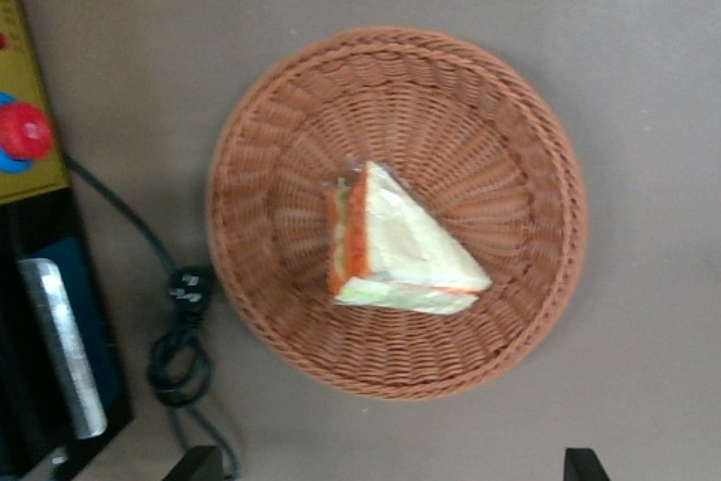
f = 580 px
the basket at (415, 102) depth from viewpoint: 17.9 in
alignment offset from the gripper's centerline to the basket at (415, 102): left: 0.2 in; up: 5.3 in
